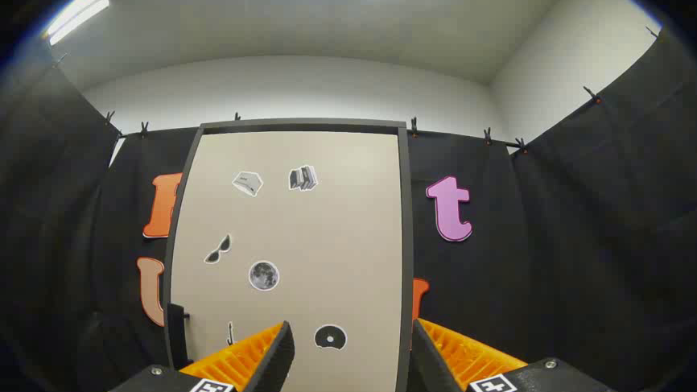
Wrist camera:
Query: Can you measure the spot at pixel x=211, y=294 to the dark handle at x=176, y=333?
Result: 10.0 centimetres
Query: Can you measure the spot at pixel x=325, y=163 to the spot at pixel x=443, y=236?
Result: 62.5 centimetres
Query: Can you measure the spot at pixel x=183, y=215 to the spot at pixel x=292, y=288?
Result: 22.9 centimetres
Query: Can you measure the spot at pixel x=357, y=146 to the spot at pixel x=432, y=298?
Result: 64.0 centimetres
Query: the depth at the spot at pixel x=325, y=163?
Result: 40.7 centimetres
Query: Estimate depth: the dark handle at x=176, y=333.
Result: 28.0 centimetres
